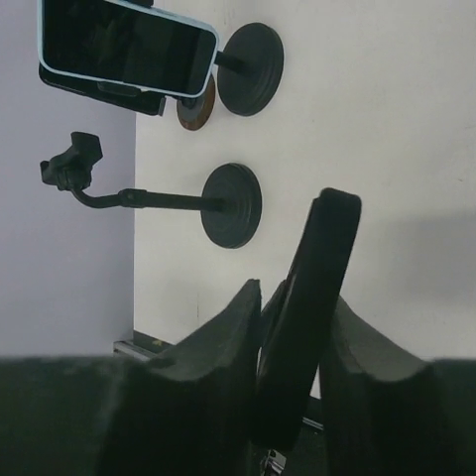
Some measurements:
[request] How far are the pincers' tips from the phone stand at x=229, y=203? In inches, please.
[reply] 14.2 in
